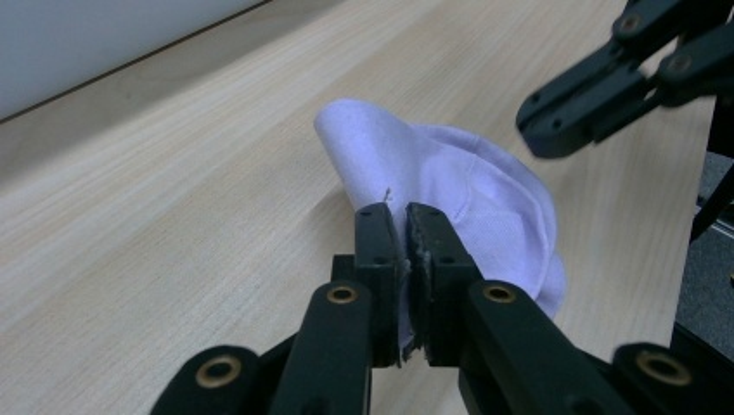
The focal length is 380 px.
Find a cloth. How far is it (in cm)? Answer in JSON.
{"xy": [404, 163], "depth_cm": 12.5}
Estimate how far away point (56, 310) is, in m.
0.121
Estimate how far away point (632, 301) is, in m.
0.159
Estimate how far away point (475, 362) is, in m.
0.068
